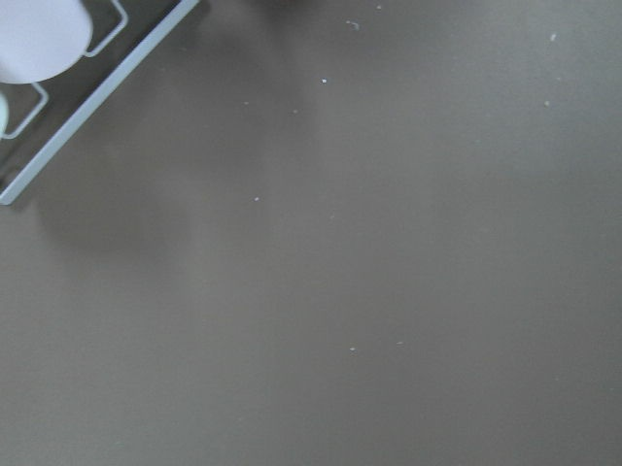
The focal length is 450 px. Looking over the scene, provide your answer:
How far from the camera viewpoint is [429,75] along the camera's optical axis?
36.3cm

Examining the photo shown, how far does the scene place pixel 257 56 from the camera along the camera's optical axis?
1.176 feet

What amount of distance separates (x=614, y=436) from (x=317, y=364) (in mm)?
228

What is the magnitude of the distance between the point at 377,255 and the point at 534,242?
4.82 inches

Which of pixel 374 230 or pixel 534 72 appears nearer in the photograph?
pixel 374 230

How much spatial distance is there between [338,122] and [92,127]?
18.9 cm

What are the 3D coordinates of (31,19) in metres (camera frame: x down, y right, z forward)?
(-0.118, -0.153, 0.245)

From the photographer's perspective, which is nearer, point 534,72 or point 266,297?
point 266,297

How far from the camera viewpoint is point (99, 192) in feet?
1.11

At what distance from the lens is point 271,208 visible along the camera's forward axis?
0.34 meters

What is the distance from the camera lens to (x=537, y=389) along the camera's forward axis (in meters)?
0.34

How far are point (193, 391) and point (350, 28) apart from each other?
1.001ft

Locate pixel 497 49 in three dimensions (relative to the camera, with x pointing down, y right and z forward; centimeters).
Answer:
(-15.2, 15.1, 36.8)

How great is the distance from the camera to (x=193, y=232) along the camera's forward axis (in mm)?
339

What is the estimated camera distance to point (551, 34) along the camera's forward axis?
372 mm

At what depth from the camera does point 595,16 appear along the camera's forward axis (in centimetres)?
37.6

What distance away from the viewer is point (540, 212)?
1.156 feet

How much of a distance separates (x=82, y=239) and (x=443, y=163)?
0.28m

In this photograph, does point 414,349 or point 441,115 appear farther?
point 441,115

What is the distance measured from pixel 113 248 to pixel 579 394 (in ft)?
1.19

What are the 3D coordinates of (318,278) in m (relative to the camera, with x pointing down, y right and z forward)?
(0.032, 0.005, 0.338)
